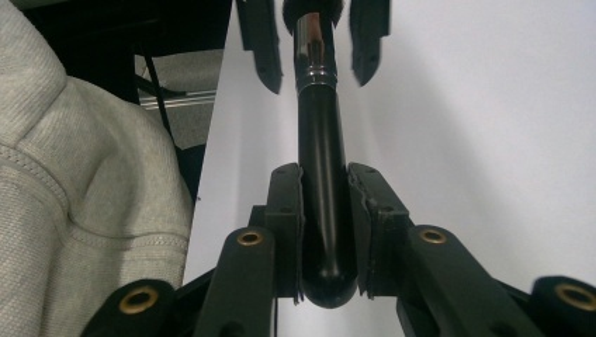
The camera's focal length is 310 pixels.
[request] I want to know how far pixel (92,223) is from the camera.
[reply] 212 millimeters
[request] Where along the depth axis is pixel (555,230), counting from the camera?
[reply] 170 millimeters
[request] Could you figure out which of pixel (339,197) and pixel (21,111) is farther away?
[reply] pixel (21,111)
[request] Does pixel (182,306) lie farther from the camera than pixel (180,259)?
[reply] nope
